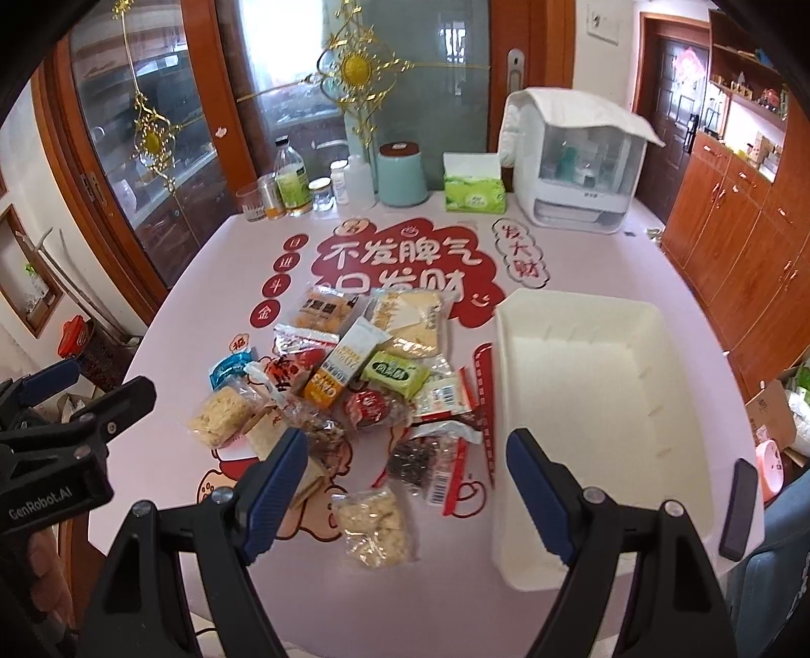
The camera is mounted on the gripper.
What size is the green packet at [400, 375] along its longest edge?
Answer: roughly 67 millimetres
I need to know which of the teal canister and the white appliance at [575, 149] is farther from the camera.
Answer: the teal canister
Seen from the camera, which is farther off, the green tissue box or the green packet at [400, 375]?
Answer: the green tissue box
